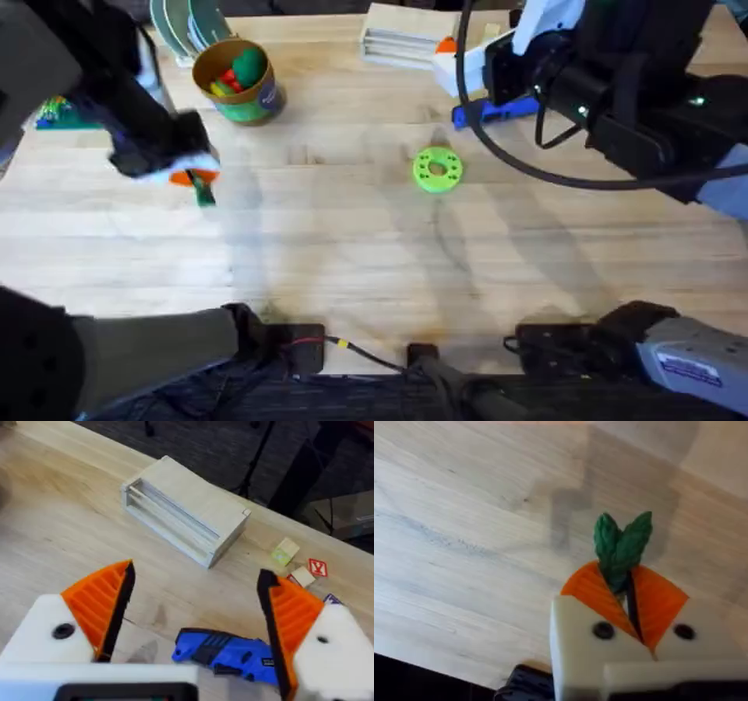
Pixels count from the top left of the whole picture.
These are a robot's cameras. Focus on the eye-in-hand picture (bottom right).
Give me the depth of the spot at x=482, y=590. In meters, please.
~0.314 m

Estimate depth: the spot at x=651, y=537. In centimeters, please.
~27.7 cm

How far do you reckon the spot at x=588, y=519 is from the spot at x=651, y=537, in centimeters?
~6.4 cm

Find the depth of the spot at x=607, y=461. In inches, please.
~9.5 in

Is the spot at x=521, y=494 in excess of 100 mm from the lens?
yes

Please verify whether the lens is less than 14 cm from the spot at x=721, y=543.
no

